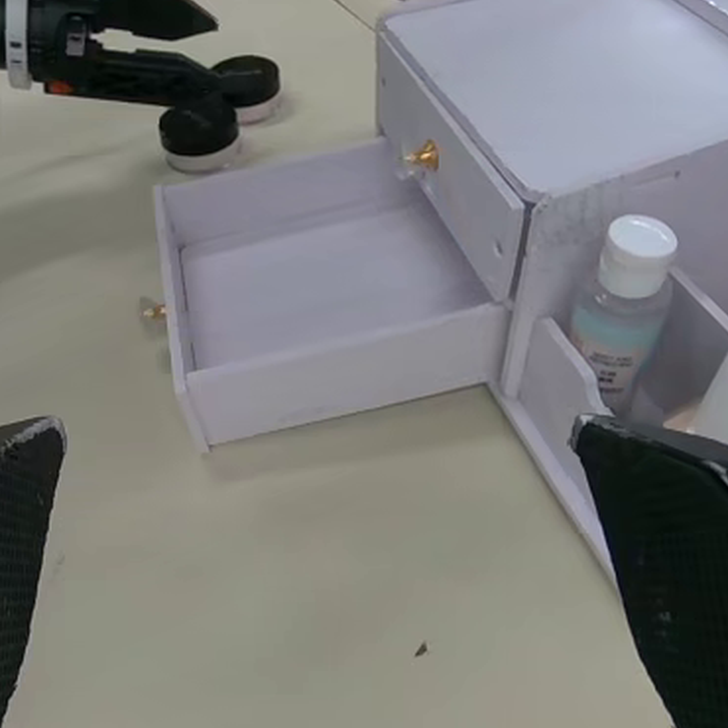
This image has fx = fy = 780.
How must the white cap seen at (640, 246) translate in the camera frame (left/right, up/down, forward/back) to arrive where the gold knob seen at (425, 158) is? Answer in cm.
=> left 5.2 cm, then up 5.1 cm, then forward 8.5 cm
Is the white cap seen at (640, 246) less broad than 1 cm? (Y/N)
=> N
